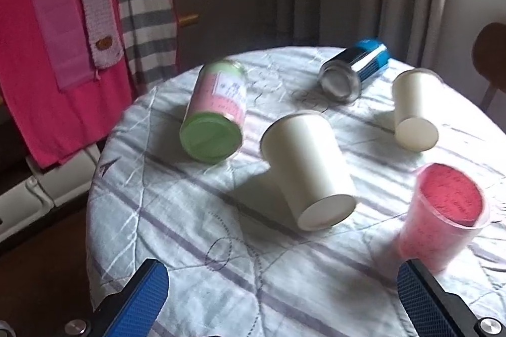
Would the left-right distance between the pink translucent plastic cup at (451, 195) and the white paper cup at (300, 148) start shrinking if the pink translucent plastic cup at (451, 195) rolled toward the right of the picture? no
From the camera's view, to catch the pink translucent plastic cup at (451, 195) before it topples sideways into the white paper cup at (300, 148), put the support on its left or right side? left
